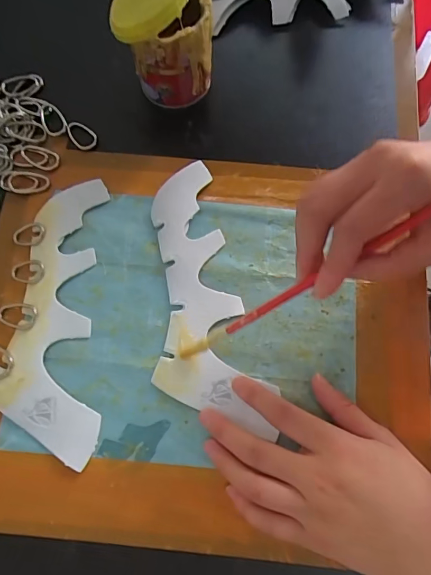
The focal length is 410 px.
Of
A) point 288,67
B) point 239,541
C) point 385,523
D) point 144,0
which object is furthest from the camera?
point 288,67

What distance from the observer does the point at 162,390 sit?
0.291 meters

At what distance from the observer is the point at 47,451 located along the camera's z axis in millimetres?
280

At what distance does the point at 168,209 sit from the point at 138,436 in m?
0.176

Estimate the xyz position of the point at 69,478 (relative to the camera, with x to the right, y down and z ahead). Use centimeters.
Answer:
(-10.1, 13.1, 27.6)

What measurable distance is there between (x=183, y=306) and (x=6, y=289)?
141 mm

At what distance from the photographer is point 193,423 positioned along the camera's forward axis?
28.6 centimetres

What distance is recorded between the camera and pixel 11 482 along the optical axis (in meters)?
0.275

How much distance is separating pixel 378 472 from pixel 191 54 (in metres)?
0.332

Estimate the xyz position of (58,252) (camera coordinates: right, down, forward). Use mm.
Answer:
(-126, -28, 327)

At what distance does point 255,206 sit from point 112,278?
131 mm

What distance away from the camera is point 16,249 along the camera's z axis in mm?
331

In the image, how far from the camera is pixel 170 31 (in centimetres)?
30.9

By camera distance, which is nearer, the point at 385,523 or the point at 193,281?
the point at 385,523

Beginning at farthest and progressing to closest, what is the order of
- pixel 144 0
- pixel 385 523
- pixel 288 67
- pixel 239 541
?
pixel 288 67 > pixel 144 0 > pixel 239 541 > pixel 385 523

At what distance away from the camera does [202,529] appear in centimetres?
26.2

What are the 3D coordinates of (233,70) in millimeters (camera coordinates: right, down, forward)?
(17, -211, 401)

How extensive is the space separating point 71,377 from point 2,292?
91mm

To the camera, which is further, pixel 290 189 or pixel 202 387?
pixel 290 189

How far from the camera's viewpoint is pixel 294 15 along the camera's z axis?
407 mm

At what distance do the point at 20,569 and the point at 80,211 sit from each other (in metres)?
0.266

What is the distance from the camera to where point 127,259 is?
328 mm

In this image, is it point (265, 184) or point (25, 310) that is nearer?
point (25, 310)
